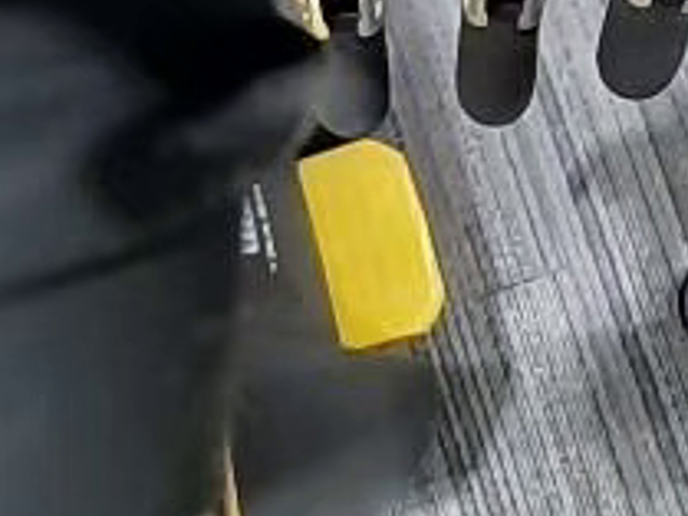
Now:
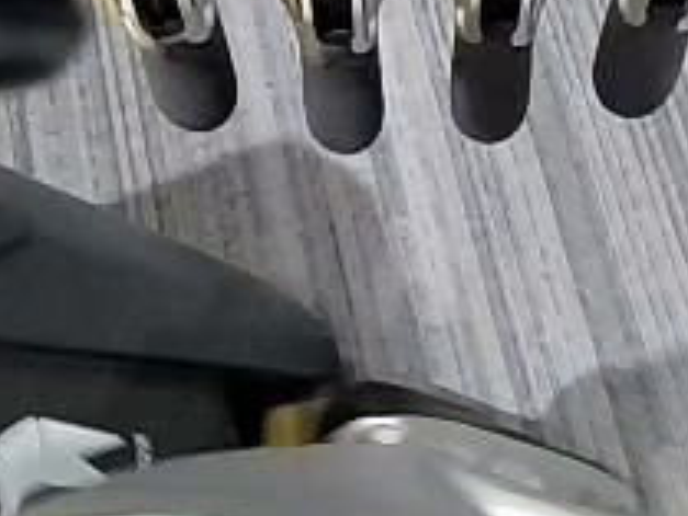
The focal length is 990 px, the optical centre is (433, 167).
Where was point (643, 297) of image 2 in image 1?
hidden
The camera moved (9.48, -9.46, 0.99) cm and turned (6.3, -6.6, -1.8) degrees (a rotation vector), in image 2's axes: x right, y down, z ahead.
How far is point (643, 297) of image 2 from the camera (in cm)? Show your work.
In image 1: hidden, so can't triangulate
Depth ≈ 55.7 cm
